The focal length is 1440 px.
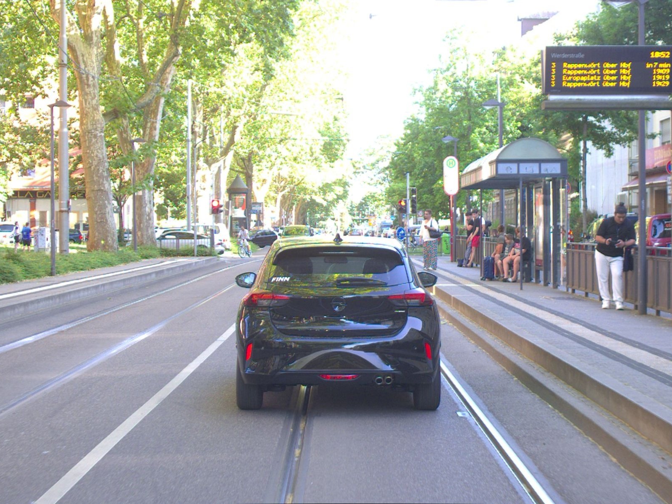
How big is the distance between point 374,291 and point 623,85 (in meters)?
7.63

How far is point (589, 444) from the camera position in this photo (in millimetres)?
9874

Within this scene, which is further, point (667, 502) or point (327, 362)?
point (327, 362)

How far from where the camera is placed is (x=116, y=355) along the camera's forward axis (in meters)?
17.5

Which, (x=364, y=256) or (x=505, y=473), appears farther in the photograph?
(x=364, y=256)

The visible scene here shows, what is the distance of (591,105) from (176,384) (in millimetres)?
6749

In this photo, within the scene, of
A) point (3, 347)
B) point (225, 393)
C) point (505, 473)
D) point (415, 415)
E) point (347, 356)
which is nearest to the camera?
point (505, 473)

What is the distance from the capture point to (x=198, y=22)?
2360 inches

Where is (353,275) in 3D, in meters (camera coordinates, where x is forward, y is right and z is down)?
(11.36, 0.14, 0.19)

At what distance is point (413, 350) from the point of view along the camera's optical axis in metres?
11.1

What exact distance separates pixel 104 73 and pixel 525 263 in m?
23.5

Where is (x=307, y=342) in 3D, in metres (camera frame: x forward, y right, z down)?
(11.17, -0.22, 0.70)

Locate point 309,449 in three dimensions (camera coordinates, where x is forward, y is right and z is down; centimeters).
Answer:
(1037, -19, 141)

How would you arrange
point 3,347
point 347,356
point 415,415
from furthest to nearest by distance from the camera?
point 3,347 > point 415,415 > point 347,356

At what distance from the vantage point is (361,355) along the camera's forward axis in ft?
36.2

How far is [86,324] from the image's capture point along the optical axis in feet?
75.4

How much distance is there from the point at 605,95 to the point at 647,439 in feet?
29.6

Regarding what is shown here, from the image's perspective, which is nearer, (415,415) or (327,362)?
(327,362)

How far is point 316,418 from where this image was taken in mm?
11812

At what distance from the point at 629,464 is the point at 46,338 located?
493 inches

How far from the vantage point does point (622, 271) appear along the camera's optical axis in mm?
21653

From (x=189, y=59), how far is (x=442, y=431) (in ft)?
166

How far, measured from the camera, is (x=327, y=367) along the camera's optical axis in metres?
11.0
